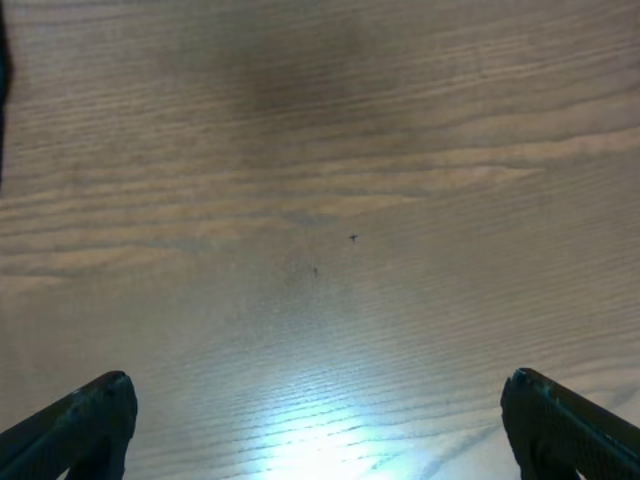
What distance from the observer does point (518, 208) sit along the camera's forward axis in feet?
1.114

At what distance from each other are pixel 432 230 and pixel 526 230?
75 millimetres

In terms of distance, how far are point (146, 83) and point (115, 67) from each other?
0.027 metres

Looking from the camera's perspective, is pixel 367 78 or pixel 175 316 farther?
pixel 367 78

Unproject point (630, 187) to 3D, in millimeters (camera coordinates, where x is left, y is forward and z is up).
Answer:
(-250, 345, 42)

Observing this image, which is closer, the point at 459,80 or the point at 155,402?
the point at 155,402

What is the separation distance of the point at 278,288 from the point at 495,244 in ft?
0.562

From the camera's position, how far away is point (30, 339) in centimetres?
31.3

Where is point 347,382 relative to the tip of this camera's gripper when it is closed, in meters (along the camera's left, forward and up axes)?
(-0.021, 0.227, -0.072)

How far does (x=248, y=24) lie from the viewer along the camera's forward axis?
340 mm

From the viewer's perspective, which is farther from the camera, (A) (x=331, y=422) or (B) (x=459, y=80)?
(B) (x=459, y=80)

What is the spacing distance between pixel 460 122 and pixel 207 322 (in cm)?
24.9

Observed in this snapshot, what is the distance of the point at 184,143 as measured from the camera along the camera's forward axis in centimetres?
33.0

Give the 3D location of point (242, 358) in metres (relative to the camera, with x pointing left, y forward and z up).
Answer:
(0.058, 0.320, -0.087)

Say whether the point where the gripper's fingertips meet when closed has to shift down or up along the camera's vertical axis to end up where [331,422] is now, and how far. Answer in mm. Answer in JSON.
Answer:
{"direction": "down", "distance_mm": 101}

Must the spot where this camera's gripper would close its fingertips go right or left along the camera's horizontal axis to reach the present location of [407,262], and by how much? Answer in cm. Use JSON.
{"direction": "right", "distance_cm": 6.8}

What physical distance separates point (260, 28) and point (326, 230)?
16.7 centimetres

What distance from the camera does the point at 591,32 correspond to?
0.354m

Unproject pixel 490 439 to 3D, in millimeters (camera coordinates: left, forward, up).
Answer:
(-128, 324, -150)

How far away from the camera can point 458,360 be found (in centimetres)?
32.8

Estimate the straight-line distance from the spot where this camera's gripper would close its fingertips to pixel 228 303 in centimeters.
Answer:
23.7

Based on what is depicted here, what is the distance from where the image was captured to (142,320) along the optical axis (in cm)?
31.8

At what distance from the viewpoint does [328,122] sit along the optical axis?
0.337m

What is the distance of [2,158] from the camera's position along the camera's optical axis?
321 millimetres

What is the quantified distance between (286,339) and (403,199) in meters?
0.139
